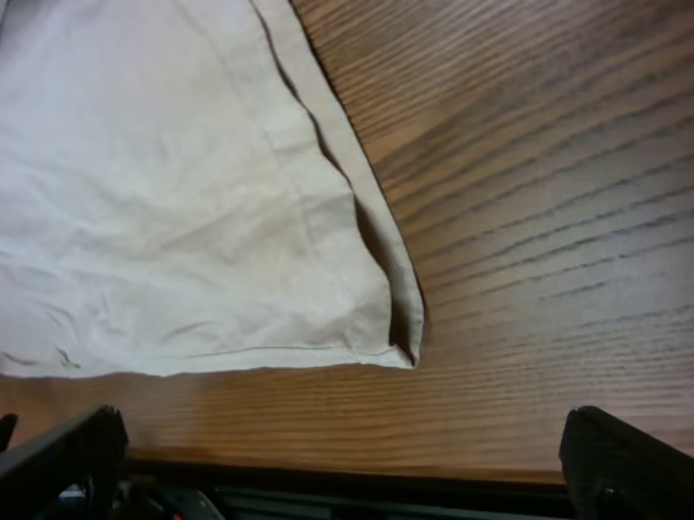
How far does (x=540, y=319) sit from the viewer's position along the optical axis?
0.201 meters

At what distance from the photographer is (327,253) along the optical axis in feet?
0.750

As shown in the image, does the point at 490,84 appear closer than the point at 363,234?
Yes

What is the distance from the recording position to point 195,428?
1.288 ft

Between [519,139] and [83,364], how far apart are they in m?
0.413

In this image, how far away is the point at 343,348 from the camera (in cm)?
25.5

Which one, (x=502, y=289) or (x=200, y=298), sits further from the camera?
(x=200, y=298)

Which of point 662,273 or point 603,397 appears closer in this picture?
point 662,273

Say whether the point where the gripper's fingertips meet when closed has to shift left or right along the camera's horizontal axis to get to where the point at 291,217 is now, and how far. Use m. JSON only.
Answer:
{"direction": "left", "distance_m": 0.026}

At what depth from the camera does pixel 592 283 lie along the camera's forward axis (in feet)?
0.599

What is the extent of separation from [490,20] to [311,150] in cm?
8.7

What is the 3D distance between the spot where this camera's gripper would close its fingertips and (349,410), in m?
0.206

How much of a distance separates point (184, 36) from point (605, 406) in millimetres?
247

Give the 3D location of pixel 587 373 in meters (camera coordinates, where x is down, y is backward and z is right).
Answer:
(0.050, -0.205, 0.105)

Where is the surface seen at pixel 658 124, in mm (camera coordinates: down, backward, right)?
(-42, -146, 98)

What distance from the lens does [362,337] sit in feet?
0.810

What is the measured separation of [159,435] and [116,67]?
33.6 cm

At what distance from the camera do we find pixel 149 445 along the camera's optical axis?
1.491ft

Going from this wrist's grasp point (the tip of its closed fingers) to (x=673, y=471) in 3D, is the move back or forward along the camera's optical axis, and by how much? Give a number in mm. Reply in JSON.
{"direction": "back", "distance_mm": 29}

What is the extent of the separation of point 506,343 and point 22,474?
0.625 feet

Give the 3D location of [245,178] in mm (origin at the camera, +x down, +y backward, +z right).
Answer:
(-40, -228, -50)

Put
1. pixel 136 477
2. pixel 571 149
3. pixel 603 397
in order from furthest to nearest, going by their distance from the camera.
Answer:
pixel 136 477 > pixel 603 397 > pixel 571 149

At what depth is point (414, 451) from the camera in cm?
28.6

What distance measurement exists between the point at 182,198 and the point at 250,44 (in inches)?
3.87

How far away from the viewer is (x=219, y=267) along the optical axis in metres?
0.270

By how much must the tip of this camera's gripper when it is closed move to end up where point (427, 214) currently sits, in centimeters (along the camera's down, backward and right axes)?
(-5.4, -10.2, 3.5)

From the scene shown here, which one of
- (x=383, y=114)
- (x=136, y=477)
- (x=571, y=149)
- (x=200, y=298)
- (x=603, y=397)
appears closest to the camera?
(x=571, y=149)
